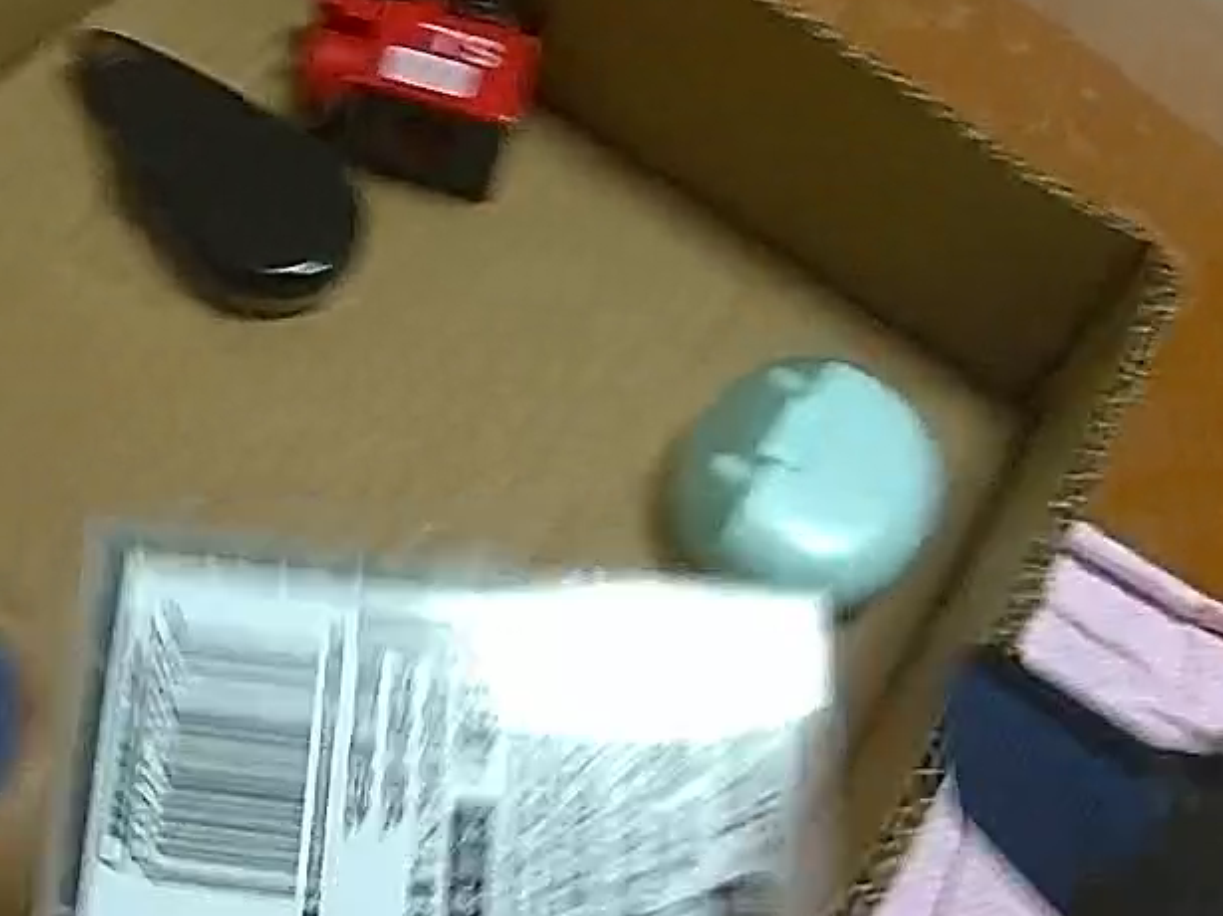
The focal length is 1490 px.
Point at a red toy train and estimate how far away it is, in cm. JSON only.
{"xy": [413, 70], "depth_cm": 32.1}
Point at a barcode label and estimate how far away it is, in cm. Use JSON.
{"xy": [214, 789], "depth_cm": 13.6}
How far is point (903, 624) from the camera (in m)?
0.290
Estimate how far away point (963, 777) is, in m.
0.135
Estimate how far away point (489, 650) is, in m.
0.144
